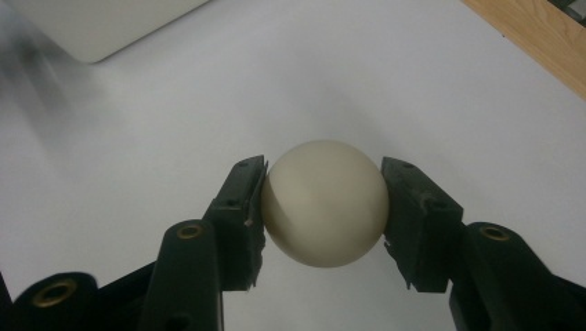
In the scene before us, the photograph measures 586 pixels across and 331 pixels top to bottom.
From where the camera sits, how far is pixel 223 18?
320mm

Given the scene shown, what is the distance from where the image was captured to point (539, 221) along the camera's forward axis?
0.248 meters

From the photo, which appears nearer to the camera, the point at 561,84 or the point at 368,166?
the point at 368,166

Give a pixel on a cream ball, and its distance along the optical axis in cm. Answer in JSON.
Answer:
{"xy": [322, 210], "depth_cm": 8.4}

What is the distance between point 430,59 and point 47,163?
0.380 meters

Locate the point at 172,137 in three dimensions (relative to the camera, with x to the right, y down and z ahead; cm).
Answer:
(-11.2, -2.6, 28.0)

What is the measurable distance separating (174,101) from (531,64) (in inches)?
13.87

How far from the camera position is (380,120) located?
0.280m

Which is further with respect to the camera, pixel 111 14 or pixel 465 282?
pixel 111 14

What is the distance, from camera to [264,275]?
241 millimetres

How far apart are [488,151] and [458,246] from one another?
0.791 ft

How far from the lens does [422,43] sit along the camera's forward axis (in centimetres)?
30.6

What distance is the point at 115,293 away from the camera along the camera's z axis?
0.063m

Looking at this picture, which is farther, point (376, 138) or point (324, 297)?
point (376, 138)

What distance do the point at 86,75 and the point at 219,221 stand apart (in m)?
0.317

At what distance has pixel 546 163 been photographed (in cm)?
26.4

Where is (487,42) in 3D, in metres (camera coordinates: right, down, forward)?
(0.199, -0.126, 0.304)

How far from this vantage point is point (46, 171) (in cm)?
27.3
